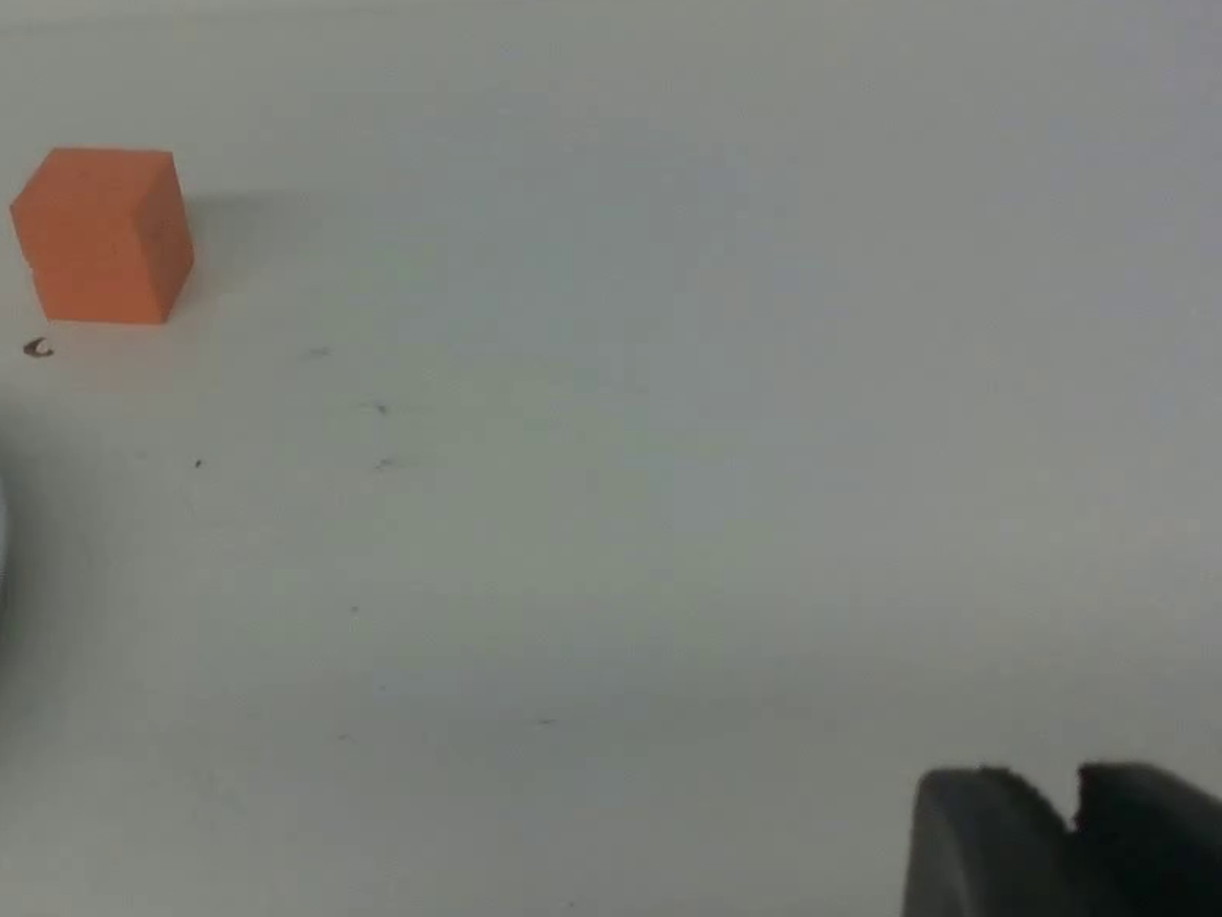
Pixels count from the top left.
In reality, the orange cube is 2 inches wide.
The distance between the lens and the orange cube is 15 inches.
